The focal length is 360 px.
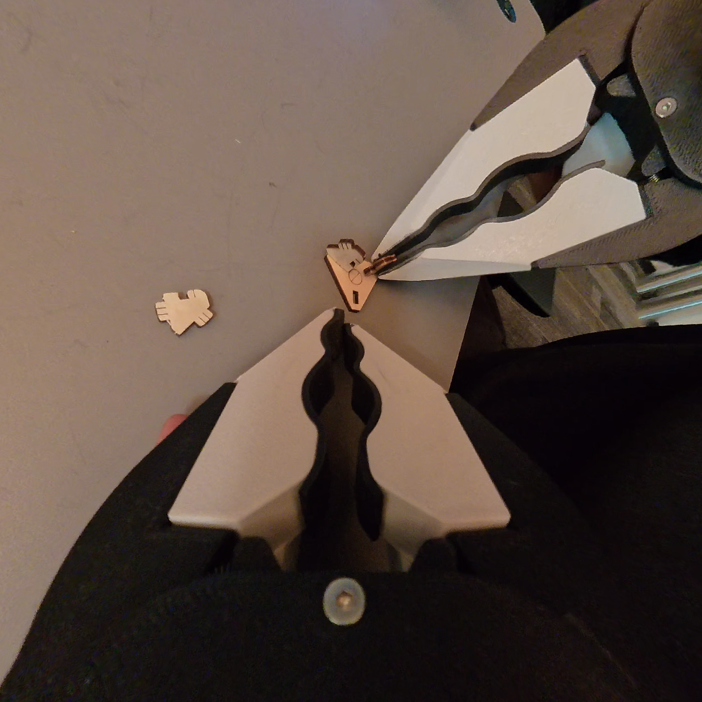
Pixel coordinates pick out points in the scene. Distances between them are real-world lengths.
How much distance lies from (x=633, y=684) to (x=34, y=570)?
0.401ft

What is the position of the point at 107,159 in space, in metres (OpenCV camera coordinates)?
(-0.080, -0.063, 0.119)

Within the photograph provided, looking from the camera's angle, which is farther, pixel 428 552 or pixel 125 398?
pixel 125 398

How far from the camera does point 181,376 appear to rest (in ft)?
0.38

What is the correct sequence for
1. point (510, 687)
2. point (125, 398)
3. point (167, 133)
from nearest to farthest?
point (510, 687), point (125, 398), point (167, 133)

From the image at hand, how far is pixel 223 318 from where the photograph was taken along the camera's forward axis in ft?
0.42

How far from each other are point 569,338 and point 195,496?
11.45 inches

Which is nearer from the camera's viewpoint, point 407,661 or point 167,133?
point 407,661

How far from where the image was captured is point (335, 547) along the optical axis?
0.13 m

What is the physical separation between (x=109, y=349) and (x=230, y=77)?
4.98 inches

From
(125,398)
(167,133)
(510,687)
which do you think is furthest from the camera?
(167,133)

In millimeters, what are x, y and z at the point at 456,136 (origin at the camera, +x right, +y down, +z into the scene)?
(73, -148, 250)

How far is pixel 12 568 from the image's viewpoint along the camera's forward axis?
0.09m

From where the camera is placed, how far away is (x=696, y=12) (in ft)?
0.39

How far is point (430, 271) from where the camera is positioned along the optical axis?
15.9 cm

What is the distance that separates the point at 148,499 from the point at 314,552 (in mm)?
80

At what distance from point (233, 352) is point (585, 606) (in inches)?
4.49

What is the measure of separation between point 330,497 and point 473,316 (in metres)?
0.23

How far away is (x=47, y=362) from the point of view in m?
0.10

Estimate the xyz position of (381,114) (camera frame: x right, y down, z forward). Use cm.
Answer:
(1.8, -13.6, 20.8)

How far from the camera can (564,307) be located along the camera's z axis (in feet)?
6.17

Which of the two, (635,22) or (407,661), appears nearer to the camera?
(407,661)

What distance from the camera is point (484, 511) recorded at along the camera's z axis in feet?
0.21
